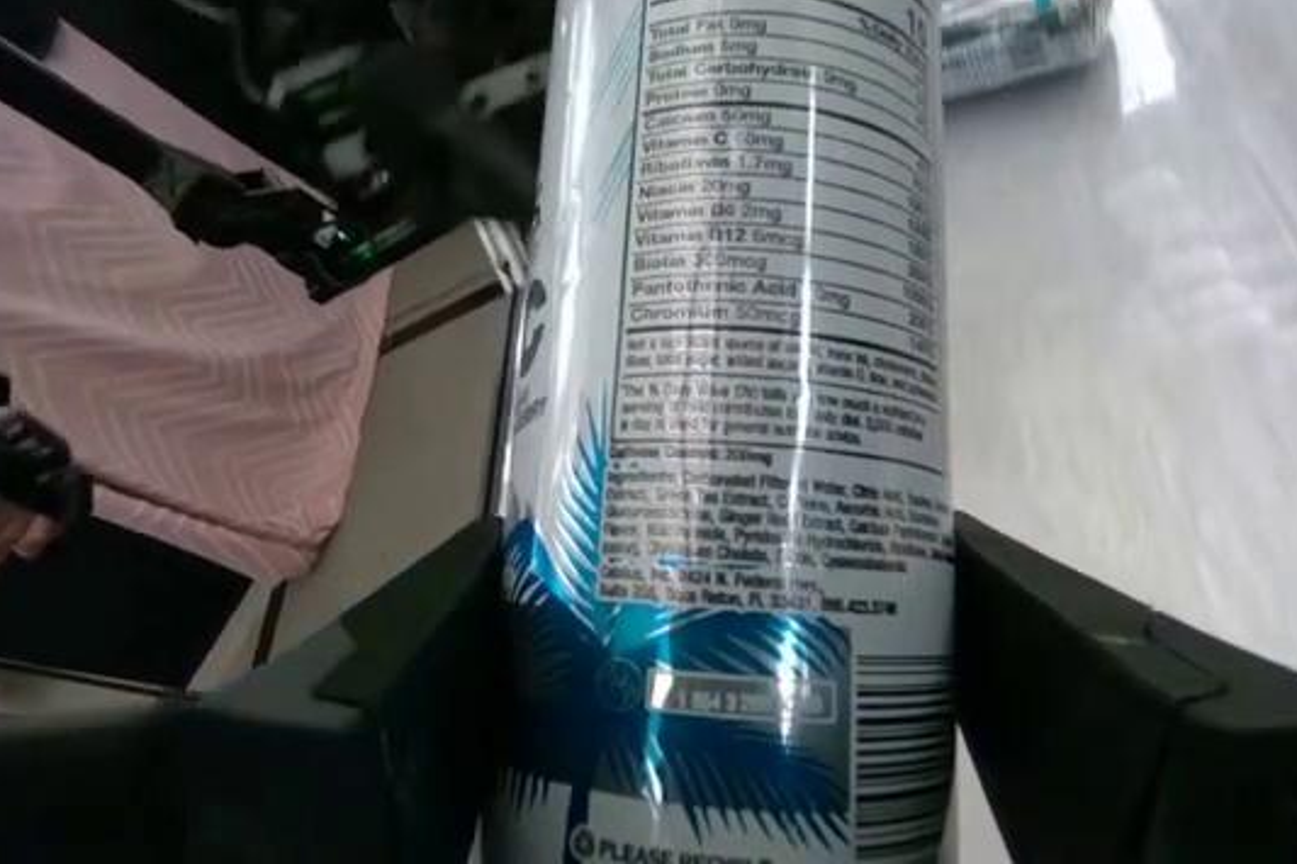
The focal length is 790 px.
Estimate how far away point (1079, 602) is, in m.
0.07
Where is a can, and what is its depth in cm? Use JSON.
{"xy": [728, 543], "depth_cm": 7.5}
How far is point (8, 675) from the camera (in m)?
1.88
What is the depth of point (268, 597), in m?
2.10
